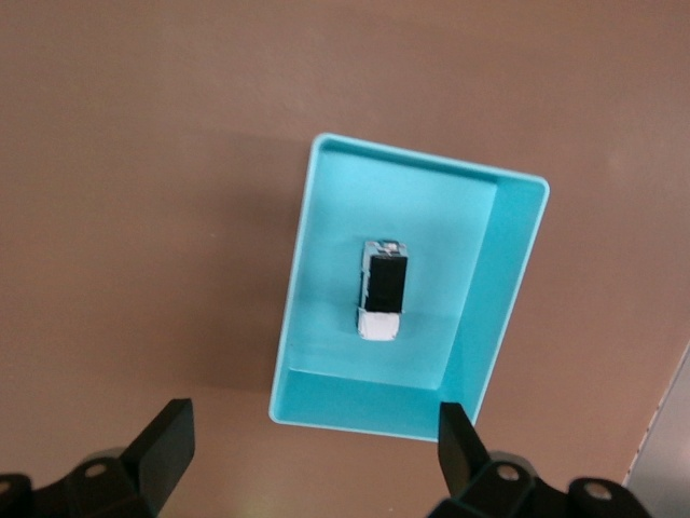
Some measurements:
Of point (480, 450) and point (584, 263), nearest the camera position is point (480, 450).
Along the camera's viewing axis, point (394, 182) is 50.4cm out.
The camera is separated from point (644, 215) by 53.8cm.
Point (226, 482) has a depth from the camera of 60.8cm.
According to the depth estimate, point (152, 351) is 54.2cm from the camera.
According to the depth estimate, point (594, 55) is 48.0cm from the camera.
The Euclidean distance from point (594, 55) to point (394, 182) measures 27.3cm.
